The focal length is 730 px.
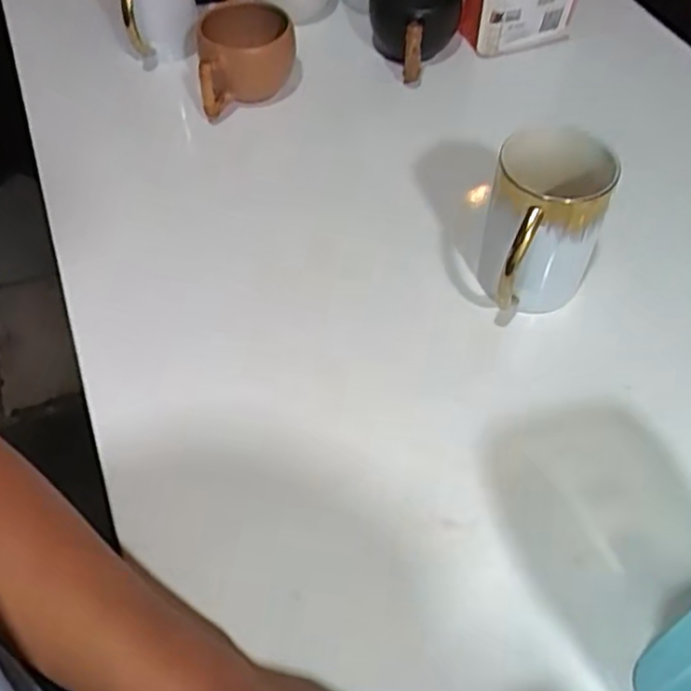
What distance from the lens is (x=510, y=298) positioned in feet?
1.53

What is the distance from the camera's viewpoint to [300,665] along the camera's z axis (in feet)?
1.20

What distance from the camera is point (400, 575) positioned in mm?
392

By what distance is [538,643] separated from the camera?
0.37 metres

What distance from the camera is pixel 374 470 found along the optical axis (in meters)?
0.43

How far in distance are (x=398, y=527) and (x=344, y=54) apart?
47.4 cm

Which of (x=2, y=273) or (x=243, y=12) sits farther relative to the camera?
(x=2, y=273)

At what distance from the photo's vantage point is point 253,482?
424mm

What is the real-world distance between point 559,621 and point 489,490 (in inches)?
3.05

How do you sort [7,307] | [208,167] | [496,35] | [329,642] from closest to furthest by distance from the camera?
[329,642] < [496,35] < [208,167] < [7,307]

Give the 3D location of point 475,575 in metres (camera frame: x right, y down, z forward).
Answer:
(0.070, 0.125, 0.392)

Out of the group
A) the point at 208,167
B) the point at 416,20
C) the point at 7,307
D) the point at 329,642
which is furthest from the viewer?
the point at 7,307

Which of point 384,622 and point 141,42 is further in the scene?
point 141,42

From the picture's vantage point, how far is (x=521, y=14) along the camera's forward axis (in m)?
0.67

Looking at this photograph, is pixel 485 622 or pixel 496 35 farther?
pixel 496 35

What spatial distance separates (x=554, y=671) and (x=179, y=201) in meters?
0.63

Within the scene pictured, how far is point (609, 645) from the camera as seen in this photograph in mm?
366

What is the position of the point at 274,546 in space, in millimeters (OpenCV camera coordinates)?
(-39, 111, 400)

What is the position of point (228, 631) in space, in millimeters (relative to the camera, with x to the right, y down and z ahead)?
(-60, 147, 373)

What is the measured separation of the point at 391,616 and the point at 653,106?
1.713 ft

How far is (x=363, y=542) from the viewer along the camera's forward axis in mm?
401

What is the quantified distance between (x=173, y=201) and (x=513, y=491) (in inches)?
22.04

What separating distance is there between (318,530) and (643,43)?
527 mm
